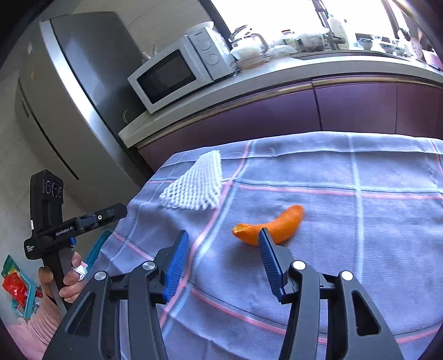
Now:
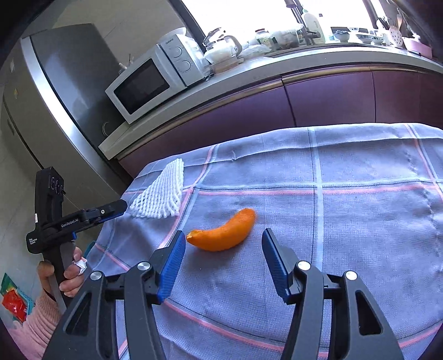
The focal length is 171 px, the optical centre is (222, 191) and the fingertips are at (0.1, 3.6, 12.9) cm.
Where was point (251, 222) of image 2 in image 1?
[300, 218]
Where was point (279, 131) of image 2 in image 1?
[317, 134]
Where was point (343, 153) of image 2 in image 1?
[376, 160]
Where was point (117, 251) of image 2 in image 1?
[142, 242]
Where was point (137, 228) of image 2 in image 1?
[168, 219]
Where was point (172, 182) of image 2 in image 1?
[210, 173]
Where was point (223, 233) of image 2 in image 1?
[276, 228]
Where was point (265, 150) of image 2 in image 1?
[306, 150]
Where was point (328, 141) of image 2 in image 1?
[364, 147]
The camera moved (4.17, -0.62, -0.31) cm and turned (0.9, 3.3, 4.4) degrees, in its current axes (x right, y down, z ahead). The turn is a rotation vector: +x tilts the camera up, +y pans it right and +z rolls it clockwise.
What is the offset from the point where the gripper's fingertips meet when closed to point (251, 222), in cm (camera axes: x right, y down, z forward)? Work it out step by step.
Same point in image 1: (300, 218)
Lens distortion: too large to triangulate
Estimated depth ~ 15.9 cm
Right of the camera = (x - centre x) * depth / focal length = (251 - 222) * 15.9 / 171 = 2.7 cm
Down from the camera = (y - centre y) * depth / focal length = (222 - 191) * 15.9 / 171 = 2.9 cm
Offset = (right, down, depth) - fingertips = (2.7, 2.9, 15.9) - (0.1, 3.6, 12.9) = (2.6, -0.7, 3.0) cm
Between the fingers? no
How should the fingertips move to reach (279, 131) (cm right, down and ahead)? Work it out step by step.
Same point in image 1: (317, 134)
Lens distortion: too large to triangulate
Estimated depth ~ 23.4 cm
Right of the camera ~ 8.5 cm
Down from the camera ~ -9.0 cm
Offset = (right, down, depth) - fingertips = (8.5, -9.0, 23.4) - (0.1, 3.6, 12.9) = (8.4, -12.6, 10.5) cm
Between the fingers? no
